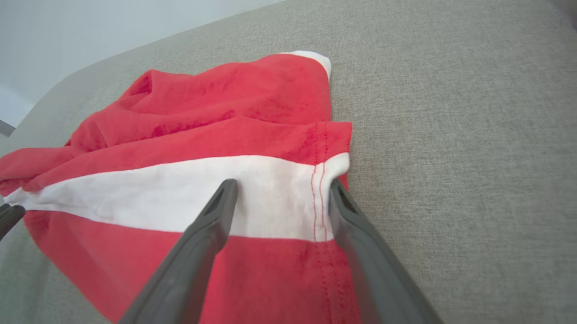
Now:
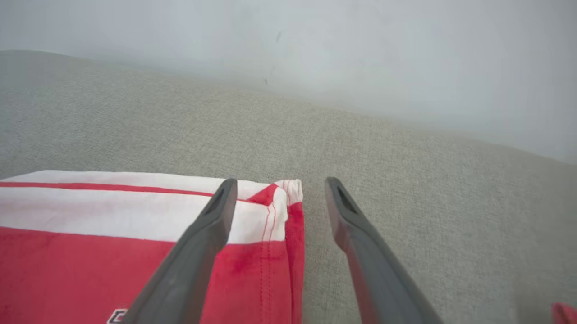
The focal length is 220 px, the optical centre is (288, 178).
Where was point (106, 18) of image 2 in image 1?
[136, 25]
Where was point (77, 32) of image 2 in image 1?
[117, 51]
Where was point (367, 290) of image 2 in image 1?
on the gripper
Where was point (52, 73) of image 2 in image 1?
[117, 60]
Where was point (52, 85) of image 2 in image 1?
[122, 62]
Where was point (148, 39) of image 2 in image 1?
[173, 29]
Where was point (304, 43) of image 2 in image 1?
out of view
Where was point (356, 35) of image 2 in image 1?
out of view
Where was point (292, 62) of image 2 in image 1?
out of view
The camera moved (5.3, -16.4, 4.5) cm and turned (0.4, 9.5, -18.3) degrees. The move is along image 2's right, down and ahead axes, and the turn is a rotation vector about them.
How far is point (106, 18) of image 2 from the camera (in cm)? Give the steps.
In image 1: (136, 25)
Lens distortion: too large to triangulate
Depth: about 43.2 cm
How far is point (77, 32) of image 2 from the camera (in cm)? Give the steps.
In image 1: (117, 51)
Lens distortion: too large to triangulate
Depth: about 48.0 cm
